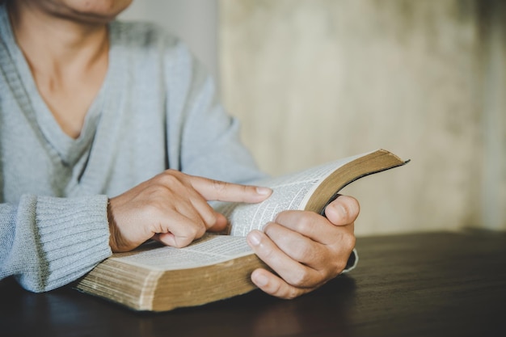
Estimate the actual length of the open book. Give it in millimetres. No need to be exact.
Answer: roughly 270 millimetres
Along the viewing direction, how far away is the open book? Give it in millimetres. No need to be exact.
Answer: roughly 568 millimetres
